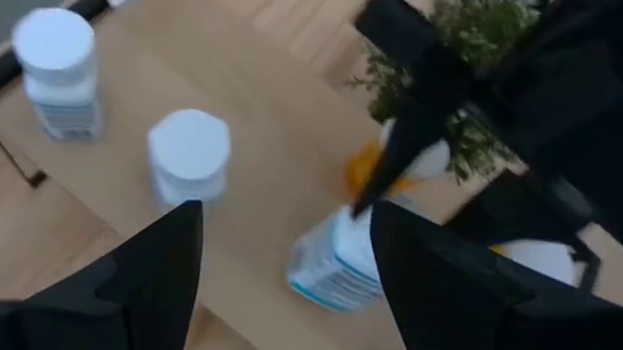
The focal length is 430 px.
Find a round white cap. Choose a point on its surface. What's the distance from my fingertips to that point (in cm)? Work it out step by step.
Where the fingertips would meet: pixel (293, 223), depth ~ 11.0 cm
Round white cap: pixel (189, 136), depth ~ 22.2 cm
Forward = object depth - fingertip depth = 22.2 - 11.0 = 11.2 cm
Right of the fingertips ~ -4.4 cm
Down from the fingertips ~ -2.5 cm
Distance = sqrt(forward**2 + right**2 + down**2) = sqrt(11.2**2 + (-4.4)**2 + (-2.5)**2) = 12.3 cm
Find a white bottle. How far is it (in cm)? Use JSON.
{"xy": [51, 33], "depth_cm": 22.3}
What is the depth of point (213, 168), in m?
0.22
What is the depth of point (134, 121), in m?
0.30
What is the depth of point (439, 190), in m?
0.35
